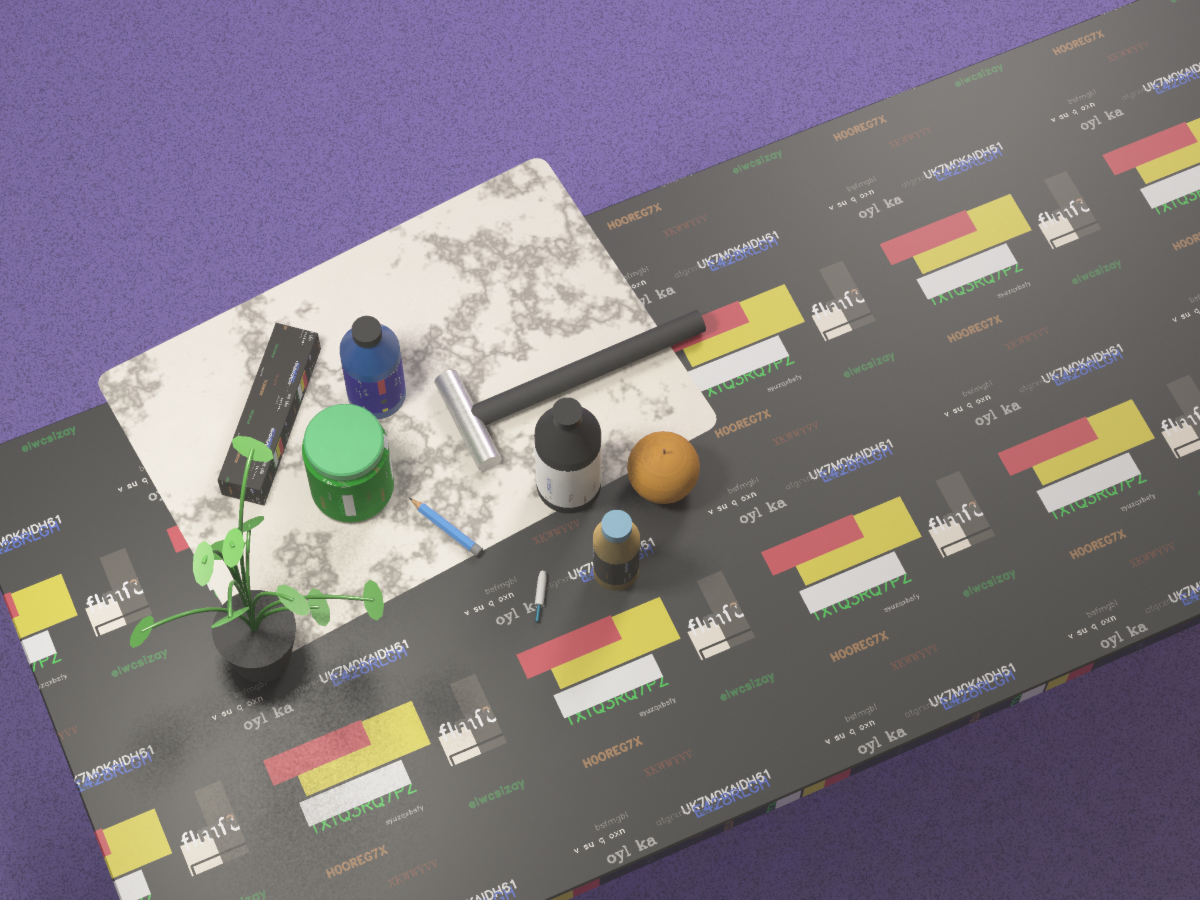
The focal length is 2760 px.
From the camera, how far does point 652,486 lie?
109.68 inches

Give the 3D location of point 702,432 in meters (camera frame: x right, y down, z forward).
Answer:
(0.106, -0.018, 2.870)

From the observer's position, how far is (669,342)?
2.89 meters

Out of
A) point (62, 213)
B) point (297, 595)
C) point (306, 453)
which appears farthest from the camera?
point (62, 213)

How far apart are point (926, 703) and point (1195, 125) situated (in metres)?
0.75

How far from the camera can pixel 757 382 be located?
2.90m

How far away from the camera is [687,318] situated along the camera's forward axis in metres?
2.90

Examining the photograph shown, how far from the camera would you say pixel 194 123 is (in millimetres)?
3753

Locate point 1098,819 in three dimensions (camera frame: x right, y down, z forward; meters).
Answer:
(0.602, 0.447, 3.338)

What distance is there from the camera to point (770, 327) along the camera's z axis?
2.92 m

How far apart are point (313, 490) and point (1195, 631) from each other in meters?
1.23

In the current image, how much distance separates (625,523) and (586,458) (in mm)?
78

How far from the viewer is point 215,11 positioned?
3.83m

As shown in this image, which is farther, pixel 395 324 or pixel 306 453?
pixel 395 324

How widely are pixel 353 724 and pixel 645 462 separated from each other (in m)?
0.39

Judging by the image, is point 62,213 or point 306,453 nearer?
point 306,453

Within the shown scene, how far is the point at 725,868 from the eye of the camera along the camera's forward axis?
3.31m

